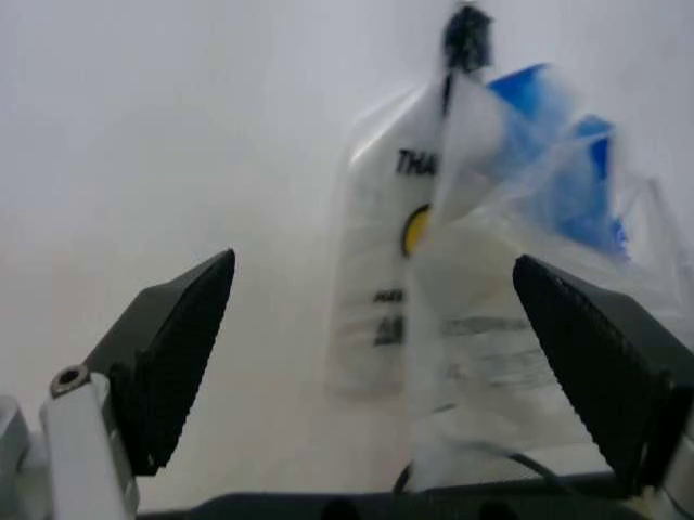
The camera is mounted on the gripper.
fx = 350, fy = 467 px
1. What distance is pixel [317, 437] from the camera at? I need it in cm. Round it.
58 cm
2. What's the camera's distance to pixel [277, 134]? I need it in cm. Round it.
45 cm
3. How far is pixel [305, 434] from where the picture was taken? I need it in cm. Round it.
57 cm
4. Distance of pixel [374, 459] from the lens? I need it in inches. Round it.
24 in
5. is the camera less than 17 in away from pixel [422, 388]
no
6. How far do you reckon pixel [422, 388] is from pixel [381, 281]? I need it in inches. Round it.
7 in
